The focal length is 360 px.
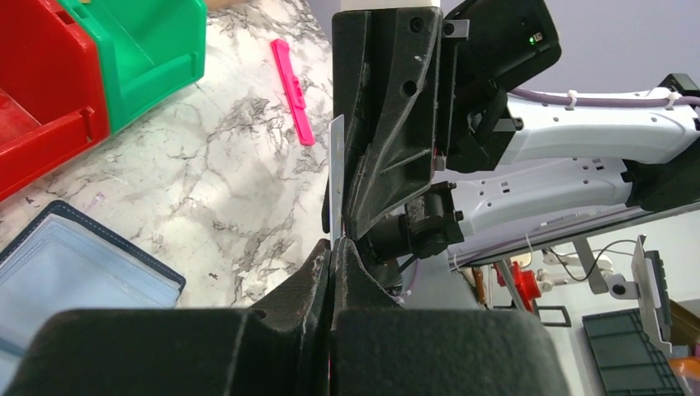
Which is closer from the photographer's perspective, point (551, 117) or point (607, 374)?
point (551, 117)

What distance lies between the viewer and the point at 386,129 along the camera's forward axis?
0.182 meters

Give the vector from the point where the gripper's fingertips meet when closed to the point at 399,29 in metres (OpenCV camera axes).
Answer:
(0.032, -0.109, 0.037)

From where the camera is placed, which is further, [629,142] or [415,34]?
[629,142]

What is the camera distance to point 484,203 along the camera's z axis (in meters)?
0.451

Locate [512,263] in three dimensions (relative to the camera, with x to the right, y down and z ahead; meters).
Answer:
(0.661, 0.256, 1.482)

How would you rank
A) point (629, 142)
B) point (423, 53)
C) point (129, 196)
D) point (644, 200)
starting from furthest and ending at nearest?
point (644, 200), point (629, 142), point (129, 196), point (423, 53)

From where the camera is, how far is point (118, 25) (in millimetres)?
303

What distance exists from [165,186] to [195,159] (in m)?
0.044

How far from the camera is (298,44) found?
58.4 centimetres

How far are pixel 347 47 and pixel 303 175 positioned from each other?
28.5cm

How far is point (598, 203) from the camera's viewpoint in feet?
1.357

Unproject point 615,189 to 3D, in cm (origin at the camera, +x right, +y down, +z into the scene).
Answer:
(29.4, -1.4, 39.7)

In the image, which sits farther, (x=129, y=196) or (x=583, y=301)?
(x=583, y=301)

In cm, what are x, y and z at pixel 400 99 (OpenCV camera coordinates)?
(2.4, -5.3, 18.4)

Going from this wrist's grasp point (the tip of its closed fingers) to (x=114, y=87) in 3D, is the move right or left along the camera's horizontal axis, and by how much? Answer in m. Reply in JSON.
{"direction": "left", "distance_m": 0.144}

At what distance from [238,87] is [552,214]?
2.188 feet

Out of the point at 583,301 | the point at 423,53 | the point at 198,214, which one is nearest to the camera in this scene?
the point at 423,53

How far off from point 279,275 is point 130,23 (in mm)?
266

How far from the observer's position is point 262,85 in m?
0.461

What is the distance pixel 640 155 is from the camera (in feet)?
1.150

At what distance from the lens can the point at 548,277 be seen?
4.611ft

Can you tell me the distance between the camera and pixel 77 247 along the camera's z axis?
0.721 ft

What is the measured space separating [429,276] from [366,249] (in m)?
0.255

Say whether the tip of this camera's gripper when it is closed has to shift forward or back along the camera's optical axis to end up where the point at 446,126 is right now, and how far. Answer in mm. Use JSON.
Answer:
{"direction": "forward", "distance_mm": 74}

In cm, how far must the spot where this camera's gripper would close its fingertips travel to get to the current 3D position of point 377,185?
4.7

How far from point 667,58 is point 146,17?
2.313 feet
